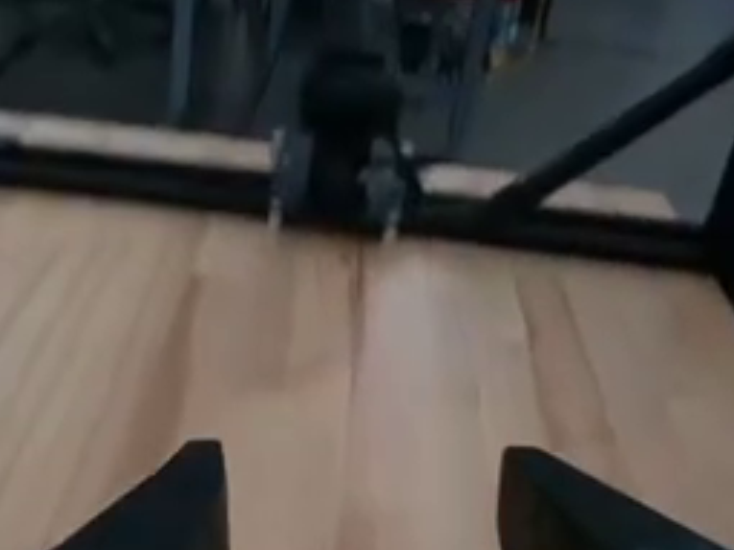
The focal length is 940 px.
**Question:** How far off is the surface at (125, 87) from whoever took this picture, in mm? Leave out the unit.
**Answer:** 3487

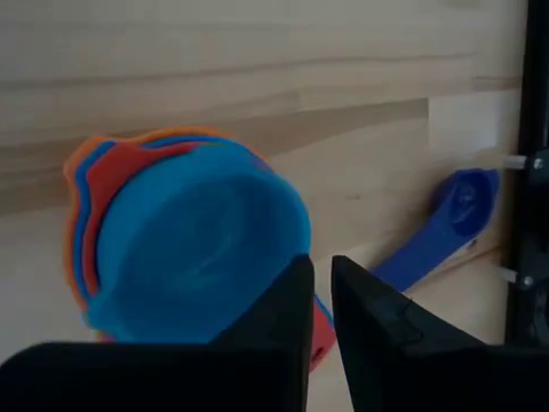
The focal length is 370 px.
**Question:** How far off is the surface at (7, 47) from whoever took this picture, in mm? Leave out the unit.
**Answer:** 148

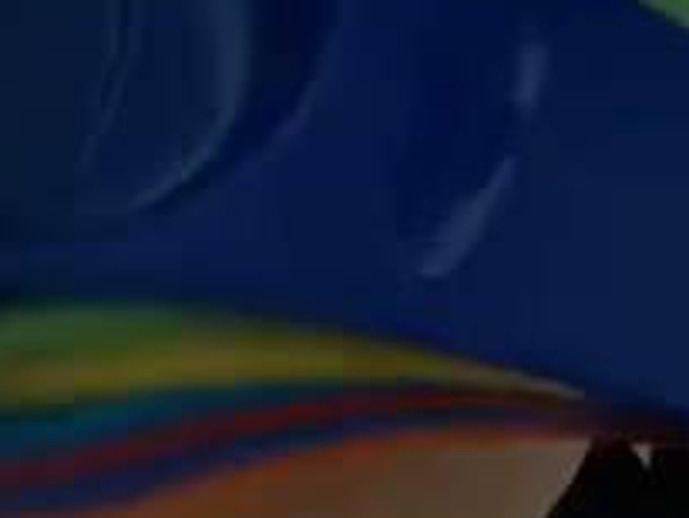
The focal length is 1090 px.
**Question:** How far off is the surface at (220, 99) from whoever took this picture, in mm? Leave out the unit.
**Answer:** 90

